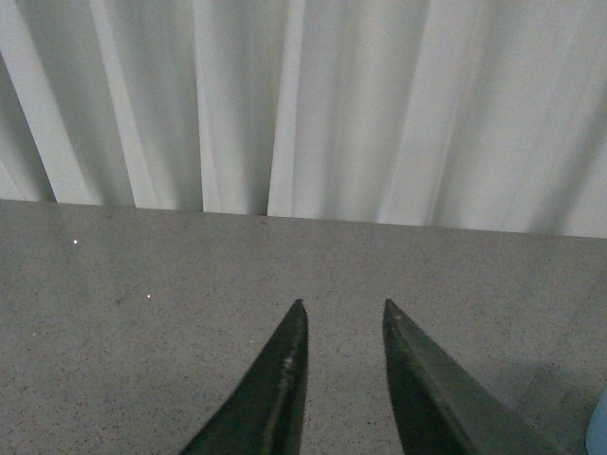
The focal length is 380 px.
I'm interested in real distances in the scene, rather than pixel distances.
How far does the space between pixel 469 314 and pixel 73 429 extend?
0.47 metres

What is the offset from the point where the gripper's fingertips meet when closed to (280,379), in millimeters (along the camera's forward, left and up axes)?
(-33, 13, -5)

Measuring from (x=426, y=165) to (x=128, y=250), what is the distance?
50.6cm

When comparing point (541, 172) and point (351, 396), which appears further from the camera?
point (541, 172)

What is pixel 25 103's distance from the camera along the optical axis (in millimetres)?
621

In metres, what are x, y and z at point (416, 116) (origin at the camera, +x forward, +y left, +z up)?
(0.581, -0.175, 0.180)

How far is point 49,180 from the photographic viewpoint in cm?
71.7

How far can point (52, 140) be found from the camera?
657 millimetres

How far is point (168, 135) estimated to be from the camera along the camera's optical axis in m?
0.66

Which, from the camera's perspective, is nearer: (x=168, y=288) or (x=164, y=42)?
(x=168, y=288)

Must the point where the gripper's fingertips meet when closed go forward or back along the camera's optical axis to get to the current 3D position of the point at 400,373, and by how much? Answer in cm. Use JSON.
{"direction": "back", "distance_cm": 1.7}

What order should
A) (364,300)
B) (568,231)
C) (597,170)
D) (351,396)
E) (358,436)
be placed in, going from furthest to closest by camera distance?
(568,231), (597,170), (364,300), (351,396), (358,436)

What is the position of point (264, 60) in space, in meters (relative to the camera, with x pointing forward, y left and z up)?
(0.597, 0.062, 0.274)

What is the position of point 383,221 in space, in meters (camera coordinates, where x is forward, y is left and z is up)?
(0.707, -0.150, 0.022)

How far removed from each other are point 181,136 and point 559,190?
66.7 cm

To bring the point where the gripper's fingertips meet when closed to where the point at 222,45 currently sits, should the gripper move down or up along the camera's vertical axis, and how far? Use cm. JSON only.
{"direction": "up", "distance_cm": 29.2}

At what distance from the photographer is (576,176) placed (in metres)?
0.63

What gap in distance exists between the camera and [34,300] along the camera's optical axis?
19.74 inches

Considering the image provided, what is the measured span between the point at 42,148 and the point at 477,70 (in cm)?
73.9

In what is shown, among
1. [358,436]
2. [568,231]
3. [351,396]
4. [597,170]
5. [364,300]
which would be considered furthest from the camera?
[568,231]

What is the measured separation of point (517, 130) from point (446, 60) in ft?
0.54

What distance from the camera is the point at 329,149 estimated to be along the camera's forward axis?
2.083ft

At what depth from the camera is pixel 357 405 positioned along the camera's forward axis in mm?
381

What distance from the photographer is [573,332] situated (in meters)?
0.48

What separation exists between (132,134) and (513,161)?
24.63 inches

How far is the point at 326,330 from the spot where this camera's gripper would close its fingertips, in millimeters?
381

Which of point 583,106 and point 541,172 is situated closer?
point 583,106
